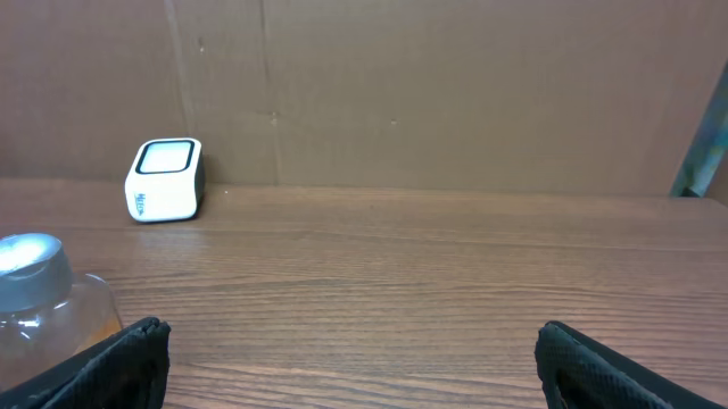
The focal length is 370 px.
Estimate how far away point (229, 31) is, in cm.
54.5
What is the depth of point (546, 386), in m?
0.09
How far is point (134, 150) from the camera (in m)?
0.64
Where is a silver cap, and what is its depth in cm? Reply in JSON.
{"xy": [36, 274], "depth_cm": 16.5}
